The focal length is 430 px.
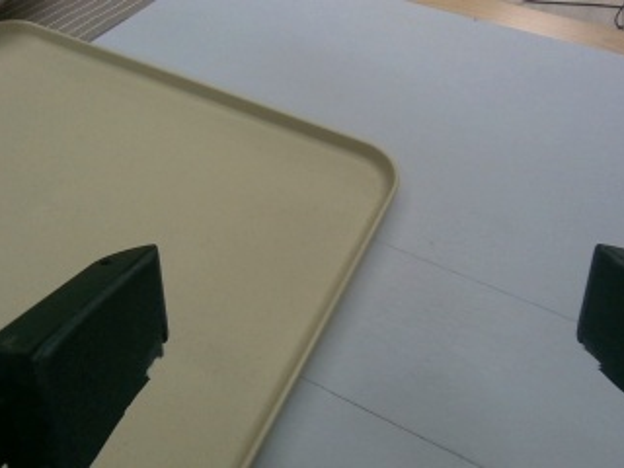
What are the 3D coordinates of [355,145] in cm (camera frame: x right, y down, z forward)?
(3.1, -6.3, 29.8)

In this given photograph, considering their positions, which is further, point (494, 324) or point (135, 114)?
point (135, 114)

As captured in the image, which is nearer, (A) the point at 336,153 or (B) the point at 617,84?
(A) the point at 336,153

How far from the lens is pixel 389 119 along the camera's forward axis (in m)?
0.33

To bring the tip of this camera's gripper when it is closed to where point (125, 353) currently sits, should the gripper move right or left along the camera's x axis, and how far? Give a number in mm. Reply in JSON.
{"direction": "left", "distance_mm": 48}

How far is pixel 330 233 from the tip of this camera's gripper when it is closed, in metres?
0.15

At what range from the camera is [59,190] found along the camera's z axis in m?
0.28

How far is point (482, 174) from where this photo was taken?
11.71 inches

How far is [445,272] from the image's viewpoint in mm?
252

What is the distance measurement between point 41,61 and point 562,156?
16.69 inches

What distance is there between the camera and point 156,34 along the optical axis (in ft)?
1.28

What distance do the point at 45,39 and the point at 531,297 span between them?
432 mm

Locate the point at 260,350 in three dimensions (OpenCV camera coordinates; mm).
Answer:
(-26, 60, 220)

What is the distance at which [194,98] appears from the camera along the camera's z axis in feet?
1.09

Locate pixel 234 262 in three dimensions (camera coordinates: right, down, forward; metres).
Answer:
(-0.045, 0.017, 0.250)

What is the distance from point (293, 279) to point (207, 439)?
0.09 metres

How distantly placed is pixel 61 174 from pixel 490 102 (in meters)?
0.33

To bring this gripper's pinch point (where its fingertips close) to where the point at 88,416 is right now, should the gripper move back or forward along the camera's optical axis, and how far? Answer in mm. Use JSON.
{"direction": "back", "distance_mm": 44}

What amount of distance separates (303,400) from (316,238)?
0.312 feet

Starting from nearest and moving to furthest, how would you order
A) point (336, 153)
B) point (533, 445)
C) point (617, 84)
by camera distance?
point (533, 445) < point (336, 153) < point (617, 84)

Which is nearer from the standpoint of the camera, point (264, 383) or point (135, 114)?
point (264, 383)

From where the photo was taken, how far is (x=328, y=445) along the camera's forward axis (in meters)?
0.20

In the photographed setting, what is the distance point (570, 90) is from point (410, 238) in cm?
22.3

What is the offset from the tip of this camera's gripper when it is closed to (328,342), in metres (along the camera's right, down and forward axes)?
(-0.005, 0.051, 0.113)

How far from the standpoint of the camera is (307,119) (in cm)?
30.8

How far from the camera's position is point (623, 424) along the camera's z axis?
203 mm

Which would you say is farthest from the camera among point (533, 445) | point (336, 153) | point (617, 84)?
point (617, 84)
